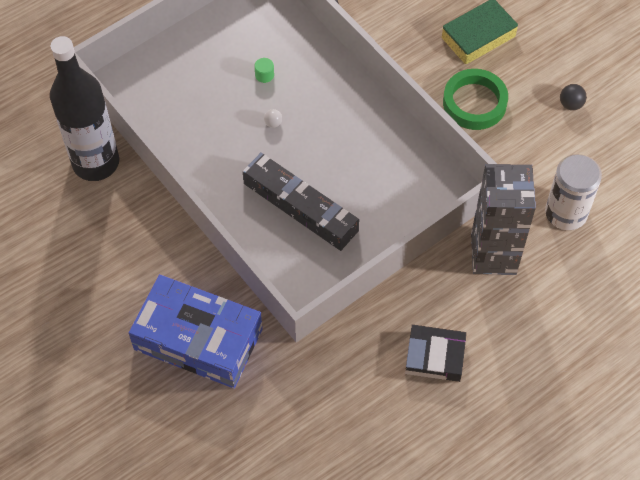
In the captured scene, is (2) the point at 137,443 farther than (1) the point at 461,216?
No

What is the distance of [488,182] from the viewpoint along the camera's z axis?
1799 millimetres

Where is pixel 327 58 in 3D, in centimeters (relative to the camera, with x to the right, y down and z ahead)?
(1.2, -30.0, 214.8)

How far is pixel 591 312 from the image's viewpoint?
1928 mm

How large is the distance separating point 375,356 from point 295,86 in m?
0.49

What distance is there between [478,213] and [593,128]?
1.035ft

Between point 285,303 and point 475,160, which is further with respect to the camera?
point 475,160

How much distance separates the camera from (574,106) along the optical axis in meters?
2.07

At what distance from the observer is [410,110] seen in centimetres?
208.9

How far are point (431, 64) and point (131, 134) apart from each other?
0.51m

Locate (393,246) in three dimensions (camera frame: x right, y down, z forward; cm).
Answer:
(10.7, 0.9, 189.7)

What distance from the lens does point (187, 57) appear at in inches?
84.65

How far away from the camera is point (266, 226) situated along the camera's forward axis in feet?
6.55

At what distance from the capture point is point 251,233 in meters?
1.99

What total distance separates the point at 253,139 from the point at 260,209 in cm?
13.0

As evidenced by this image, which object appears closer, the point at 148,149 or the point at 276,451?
the point at 276,451

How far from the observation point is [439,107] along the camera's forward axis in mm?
2014
